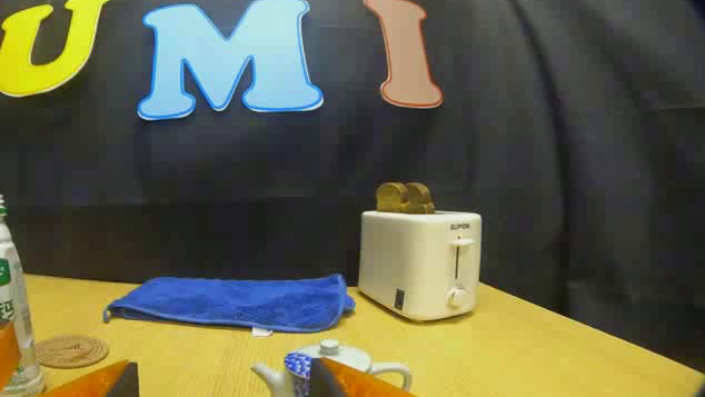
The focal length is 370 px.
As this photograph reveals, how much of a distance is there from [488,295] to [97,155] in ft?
2.64

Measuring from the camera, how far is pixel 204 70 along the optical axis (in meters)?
0.65

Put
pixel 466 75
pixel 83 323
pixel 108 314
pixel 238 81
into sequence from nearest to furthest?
1. pixel 83 323
2. pixel 108 314
3. pixel 238 81
4. pixel 466 75

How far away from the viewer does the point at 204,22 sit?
0.66m

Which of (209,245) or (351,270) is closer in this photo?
(209,245)

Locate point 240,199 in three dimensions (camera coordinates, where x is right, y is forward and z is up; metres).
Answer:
(-0.209, 0.642, -0.002)

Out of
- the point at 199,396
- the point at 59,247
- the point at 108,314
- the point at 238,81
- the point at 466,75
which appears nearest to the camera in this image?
the point at 199,396

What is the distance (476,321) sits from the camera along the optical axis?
1.557ft

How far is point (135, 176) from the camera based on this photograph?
0.57 metres

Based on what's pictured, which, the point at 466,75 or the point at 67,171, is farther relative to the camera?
the point at 466,75

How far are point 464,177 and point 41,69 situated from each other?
1000 mm

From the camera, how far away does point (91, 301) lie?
423 mm

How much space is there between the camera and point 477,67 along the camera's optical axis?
85.1 cm

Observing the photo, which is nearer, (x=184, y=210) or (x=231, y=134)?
(x=184, y=210)

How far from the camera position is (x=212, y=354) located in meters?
0.34

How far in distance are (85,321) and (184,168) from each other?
1.221ft

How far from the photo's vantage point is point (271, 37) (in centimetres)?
70.2

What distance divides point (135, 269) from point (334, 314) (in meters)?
0.39

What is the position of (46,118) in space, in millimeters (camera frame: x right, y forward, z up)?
(-596, 503, 205)

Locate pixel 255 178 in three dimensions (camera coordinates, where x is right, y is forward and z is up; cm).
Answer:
(-18.4, 65.7, 4.4)

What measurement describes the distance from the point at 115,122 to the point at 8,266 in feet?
1.68

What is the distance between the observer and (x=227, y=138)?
2.121 ft

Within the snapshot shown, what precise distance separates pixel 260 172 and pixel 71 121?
0.41 m
